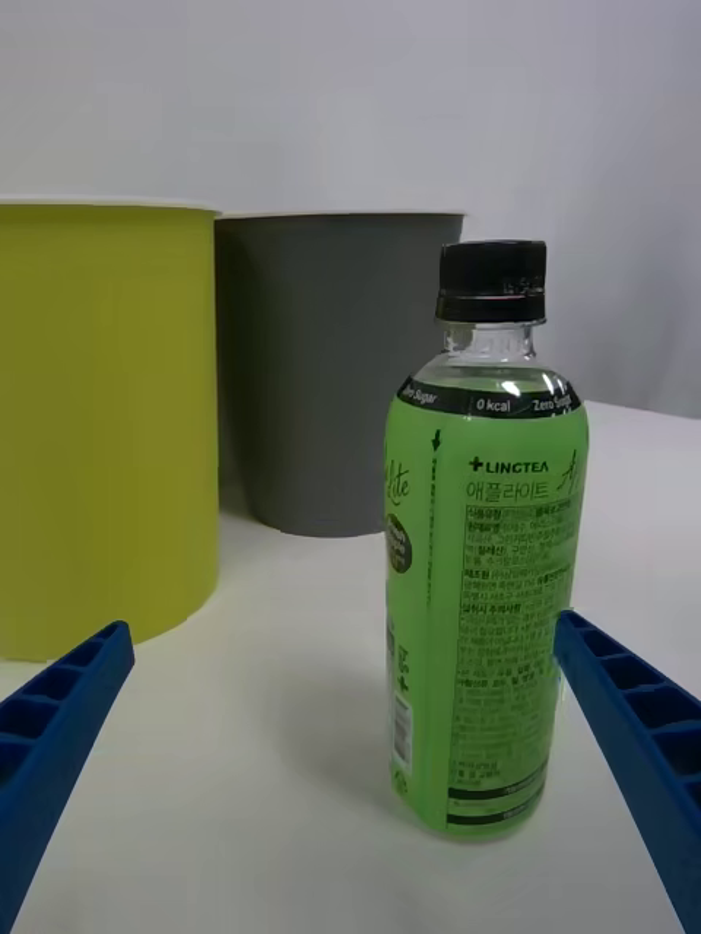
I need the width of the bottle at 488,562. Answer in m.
0.060 metres.
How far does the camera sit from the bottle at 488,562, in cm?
16.7 centimetres.
